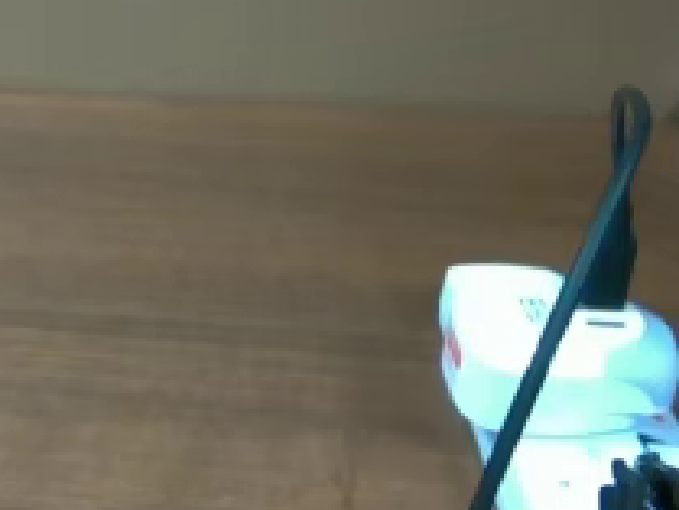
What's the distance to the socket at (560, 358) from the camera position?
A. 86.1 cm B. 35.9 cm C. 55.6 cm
B.
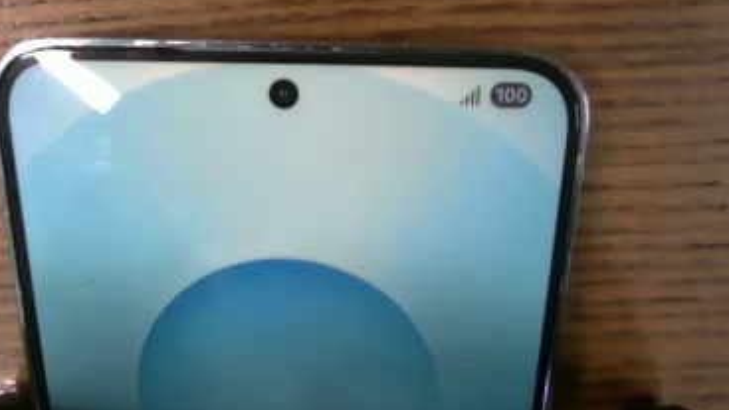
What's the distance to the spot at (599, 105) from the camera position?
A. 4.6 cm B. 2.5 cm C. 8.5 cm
C.
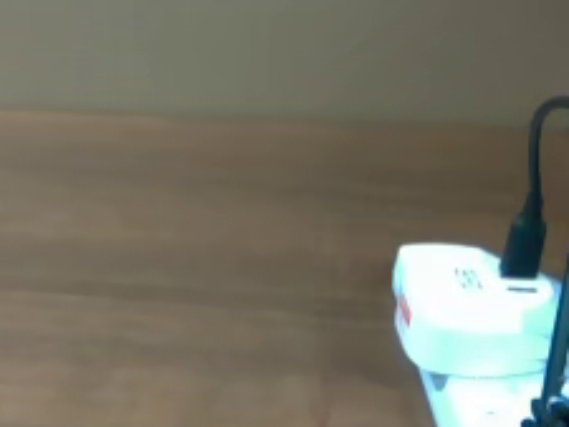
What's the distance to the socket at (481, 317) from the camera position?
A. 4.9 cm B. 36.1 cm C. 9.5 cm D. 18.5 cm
B.
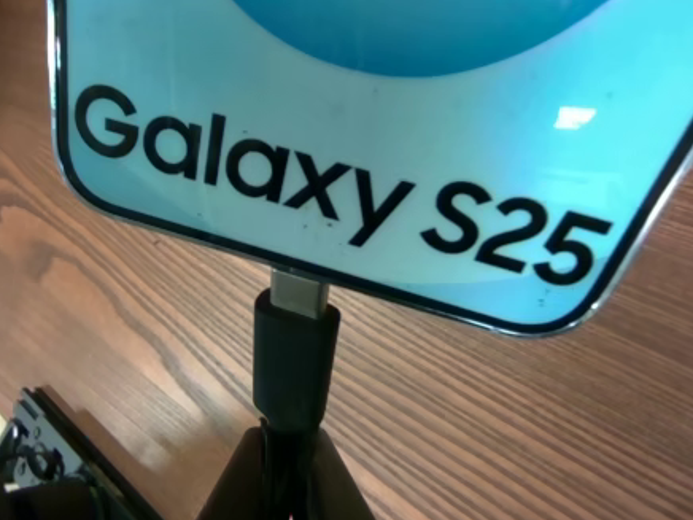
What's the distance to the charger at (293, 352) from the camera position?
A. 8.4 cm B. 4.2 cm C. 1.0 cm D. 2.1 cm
A.
